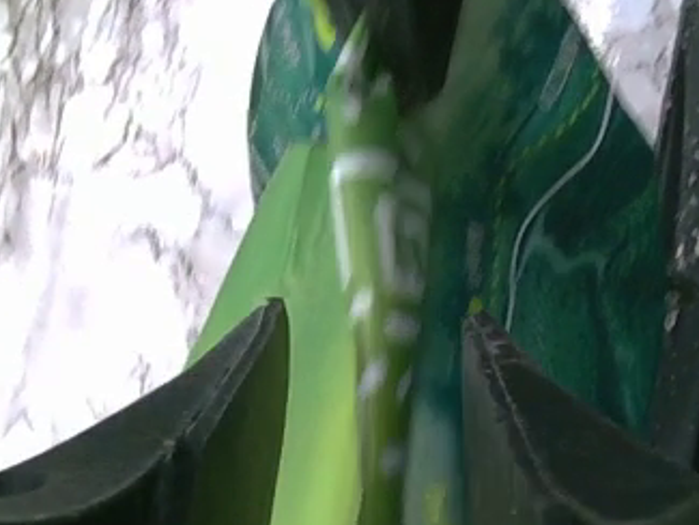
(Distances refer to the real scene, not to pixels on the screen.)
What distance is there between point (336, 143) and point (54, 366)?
28.9cm

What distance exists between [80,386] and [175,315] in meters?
0.06

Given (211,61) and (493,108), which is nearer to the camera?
(493,108)

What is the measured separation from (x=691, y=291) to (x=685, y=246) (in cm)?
1.7

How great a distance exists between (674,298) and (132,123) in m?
0.25

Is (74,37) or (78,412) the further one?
(74,37)

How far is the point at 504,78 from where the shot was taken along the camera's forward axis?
0.19m

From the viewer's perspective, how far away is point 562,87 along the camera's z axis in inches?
7.97

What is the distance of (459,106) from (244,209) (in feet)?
0.64

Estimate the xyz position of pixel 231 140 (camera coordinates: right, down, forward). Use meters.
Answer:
(-0.052, -0.054, 0.374)

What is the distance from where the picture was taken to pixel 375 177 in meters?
0.14

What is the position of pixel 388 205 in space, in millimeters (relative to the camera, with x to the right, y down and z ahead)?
(7, -10, 145)

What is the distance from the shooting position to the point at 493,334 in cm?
13.1

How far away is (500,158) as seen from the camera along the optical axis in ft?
0.64

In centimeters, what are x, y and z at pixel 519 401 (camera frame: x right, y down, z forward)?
(2.0, 1.7, 10.1)

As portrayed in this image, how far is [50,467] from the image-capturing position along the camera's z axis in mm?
83

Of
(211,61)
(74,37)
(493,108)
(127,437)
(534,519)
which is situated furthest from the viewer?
(74,37)

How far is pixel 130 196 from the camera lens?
0.39 metres

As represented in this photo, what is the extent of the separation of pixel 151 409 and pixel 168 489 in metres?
0.02

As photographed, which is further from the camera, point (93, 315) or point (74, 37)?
point (74, 37)

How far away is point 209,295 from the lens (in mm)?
368

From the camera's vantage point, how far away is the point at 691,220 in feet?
0.99

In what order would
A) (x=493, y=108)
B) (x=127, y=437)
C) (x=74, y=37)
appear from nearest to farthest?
(x=127, y=437)
(x=493, y=108)
(x=74, y=37)
